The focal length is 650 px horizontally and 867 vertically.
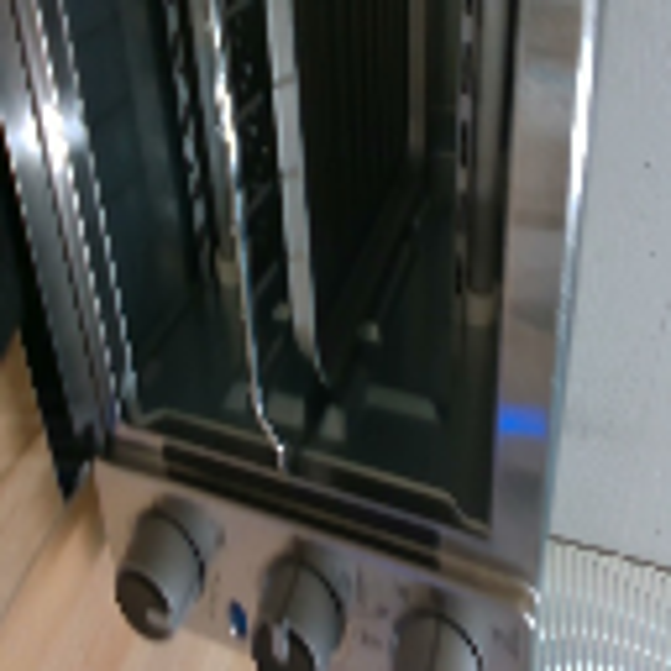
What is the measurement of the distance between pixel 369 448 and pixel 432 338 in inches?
2.34

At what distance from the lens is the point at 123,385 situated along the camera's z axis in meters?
0.287

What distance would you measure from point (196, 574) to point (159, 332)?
0.291 ft

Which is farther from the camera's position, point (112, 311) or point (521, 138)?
point (112, 311)

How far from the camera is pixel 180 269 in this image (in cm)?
32.9

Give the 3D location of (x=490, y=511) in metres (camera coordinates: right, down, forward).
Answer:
(0.055, 0.047, 0.232)

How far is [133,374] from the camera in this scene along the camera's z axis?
29.3cm

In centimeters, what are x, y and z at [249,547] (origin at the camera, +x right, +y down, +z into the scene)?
(-3.6, 6.6, 26.8)

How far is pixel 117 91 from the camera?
0.903ft

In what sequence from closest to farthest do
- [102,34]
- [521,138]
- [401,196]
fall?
[521,138] → [102,34] → [401,196]

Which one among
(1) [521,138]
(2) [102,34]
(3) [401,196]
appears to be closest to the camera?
(1) [521,138]

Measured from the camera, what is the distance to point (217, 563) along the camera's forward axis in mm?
278

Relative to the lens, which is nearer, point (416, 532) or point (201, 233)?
point (416, 532)

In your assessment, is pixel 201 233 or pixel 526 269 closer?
pixel 526 269

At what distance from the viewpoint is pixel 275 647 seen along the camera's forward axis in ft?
0.819

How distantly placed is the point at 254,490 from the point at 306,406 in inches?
1.32

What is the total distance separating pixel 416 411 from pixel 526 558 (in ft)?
0.205

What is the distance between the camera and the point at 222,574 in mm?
279

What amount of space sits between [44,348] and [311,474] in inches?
4.33

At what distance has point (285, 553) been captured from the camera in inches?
10.28

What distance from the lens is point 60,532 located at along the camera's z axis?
0.297m

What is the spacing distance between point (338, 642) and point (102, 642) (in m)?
0.146

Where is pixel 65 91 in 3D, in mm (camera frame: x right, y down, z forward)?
(-101, -68, 244)
